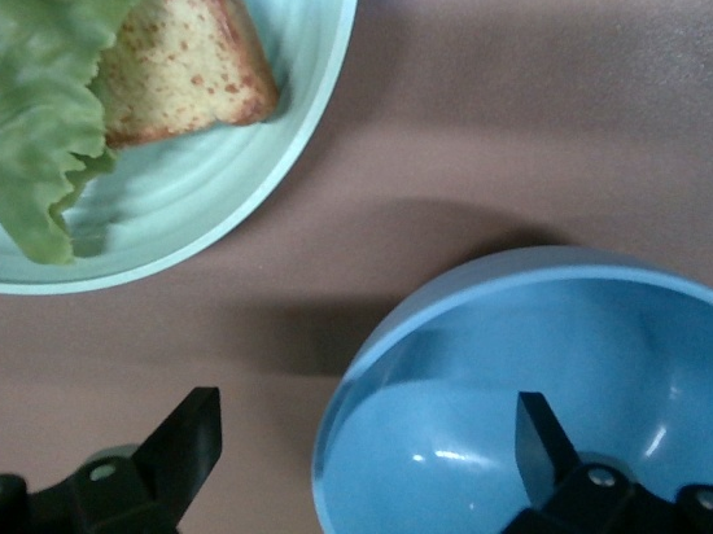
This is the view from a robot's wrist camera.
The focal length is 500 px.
Q: what depth is the green plate at (176,193) at
Tell me briefly.
A: Around 155 mm.
Q: Given the wrist camera frame, should the end effector be moved up or down to point directly at the green plate at (176,193)? Tell me briefly.
A: Should be up.
Q: Is the green plate at (176,193) further left than the gripper is? Return a boolean.
A: True
Q: Can you tell me how I should move the hand, sideways, vertically and forward or back, to get to the blue bowl at (663,377)? Reply in plain English.
A: 96 mm to the right, 14 mm up and 0 mm back to reach the blue bowl at (663,377).
